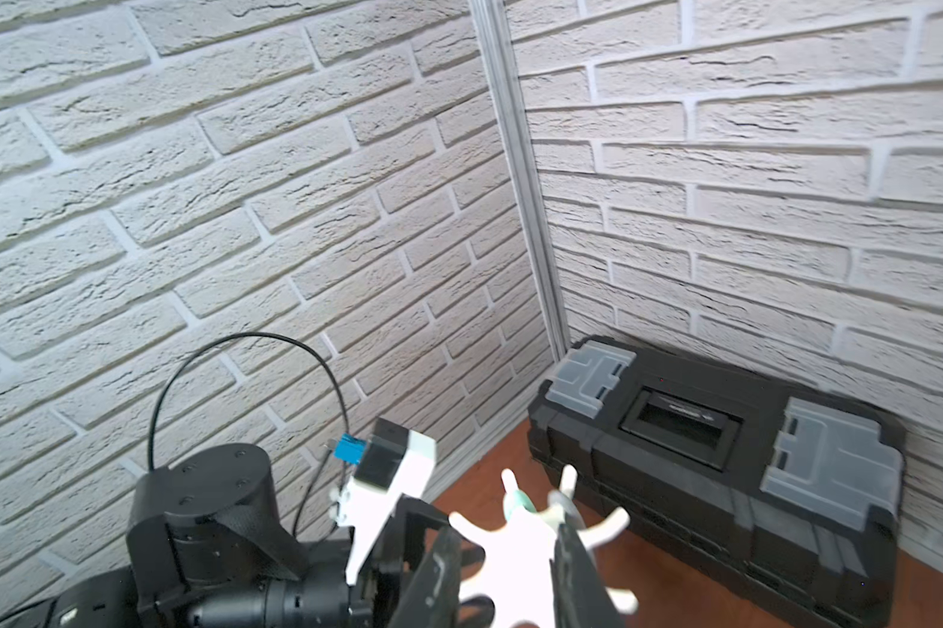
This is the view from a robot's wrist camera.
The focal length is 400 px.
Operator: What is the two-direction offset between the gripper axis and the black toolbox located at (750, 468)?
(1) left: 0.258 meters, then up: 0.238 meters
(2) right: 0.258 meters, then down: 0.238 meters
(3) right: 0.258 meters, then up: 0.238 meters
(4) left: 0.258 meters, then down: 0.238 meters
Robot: 2
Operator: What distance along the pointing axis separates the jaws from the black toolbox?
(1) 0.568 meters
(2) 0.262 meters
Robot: 2
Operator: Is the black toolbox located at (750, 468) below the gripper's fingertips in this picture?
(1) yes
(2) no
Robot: 2
